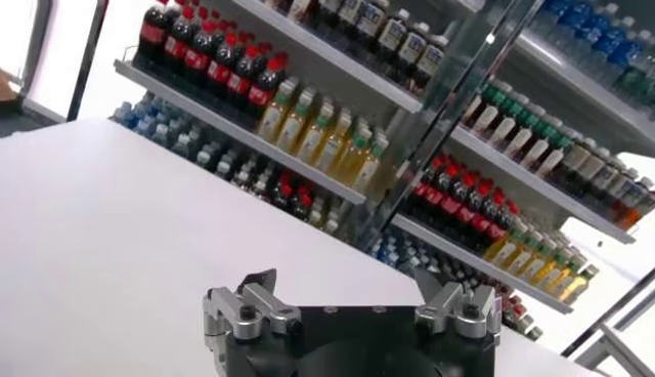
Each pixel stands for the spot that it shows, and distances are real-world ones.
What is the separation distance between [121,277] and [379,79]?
92.4 centimetres

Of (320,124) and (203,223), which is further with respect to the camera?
(320,124)

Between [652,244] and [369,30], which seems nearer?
[369,30]

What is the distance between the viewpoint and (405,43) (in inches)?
41.29

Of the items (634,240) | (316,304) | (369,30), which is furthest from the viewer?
(634,240)

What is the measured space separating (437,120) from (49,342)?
965 millimetres

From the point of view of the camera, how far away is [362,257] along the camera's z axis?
0.632 meters

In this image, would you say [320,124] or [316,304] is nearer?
[316,304]

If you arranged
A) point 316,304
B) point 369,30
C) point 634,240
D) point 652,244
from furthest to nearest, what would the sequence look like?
point 652,244
point 634,240
point 369,30
point 316,304

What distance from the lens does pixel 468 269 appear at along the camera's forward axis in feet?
4.957

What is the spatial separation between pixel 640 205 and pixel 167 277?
158.7 centimetres

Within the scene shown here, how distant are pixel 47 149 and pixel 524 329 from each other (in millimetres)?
1615

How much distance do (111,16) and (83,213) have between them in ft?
5.001

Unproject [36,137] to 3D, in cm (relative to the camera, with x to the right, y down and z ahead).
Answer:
(-37.8, -7.3, 43.4)

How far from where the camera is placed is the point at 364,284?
1.836ft

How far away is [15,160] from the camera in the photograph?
0.383m

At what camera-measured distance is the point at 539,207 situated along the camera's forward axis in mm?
1572

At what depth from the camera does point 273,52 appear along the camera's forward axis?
1.294 meters

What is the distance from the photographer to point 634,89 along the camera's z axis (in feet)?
3.727

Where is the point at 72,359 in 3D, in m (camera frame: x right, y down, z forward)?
(-0.194, 0.125, 0.253)

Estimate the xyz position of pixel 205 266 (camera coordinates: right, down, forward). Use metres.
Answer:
(-0.147, 0.087, 0.405)

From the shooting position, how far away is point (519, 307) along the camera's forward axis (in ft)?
4.573

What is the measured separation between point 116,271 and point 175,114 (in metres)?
1.061
